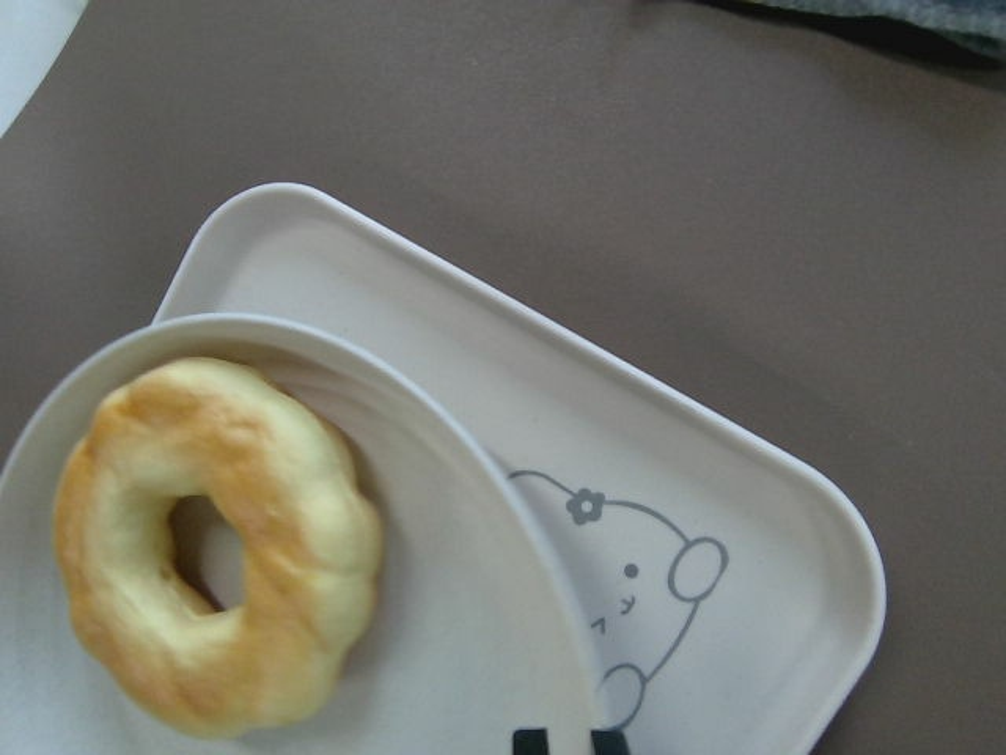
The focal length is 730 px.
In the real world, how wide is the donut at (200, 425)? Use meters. 0.093 m
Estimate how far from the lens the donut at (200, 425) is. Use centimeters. 17.8 cm
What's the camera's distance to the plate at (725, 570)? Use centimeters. 18.9 cm
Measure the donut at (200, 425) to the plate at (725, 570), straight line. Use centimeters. 13.8 cm
